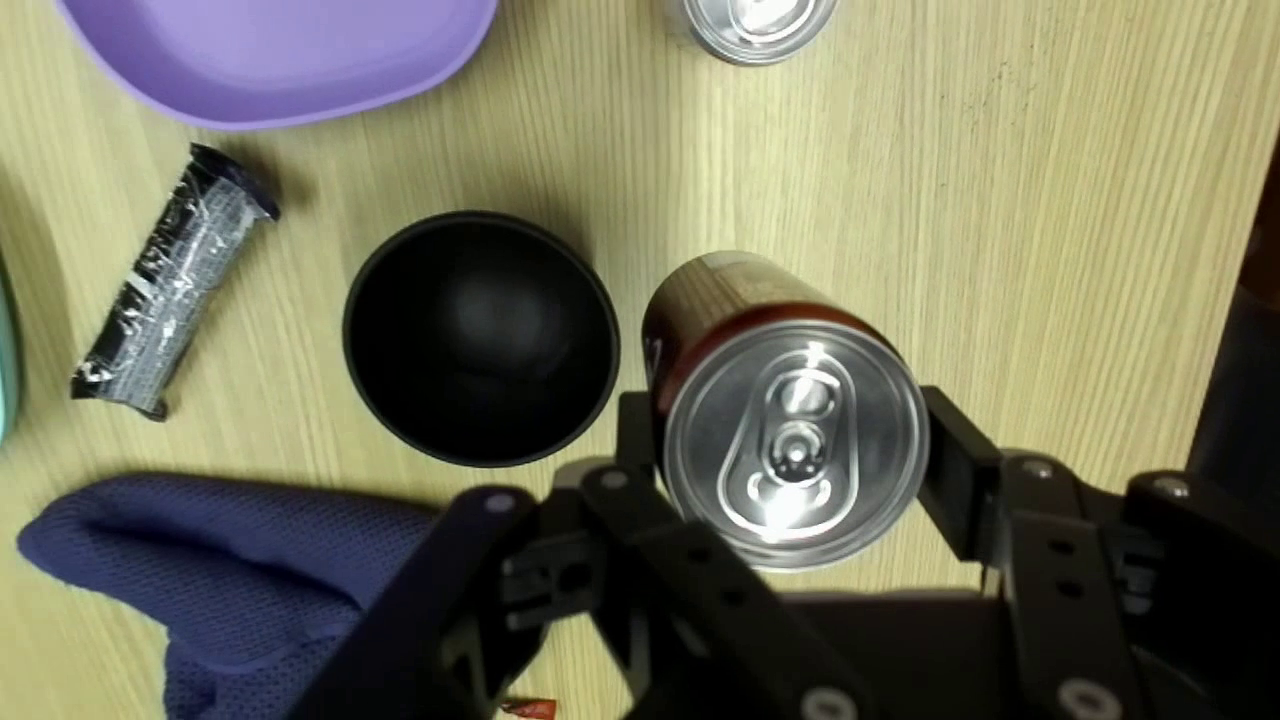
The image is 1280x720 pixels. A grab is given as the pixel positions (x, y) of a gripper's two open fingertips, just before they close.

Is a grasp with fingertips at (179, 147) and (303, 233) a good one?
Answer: No

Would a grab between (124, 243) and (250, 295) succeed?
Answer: Yes

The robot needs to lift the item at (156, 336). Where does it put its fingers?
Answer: [[121, 253], [234, 318]]

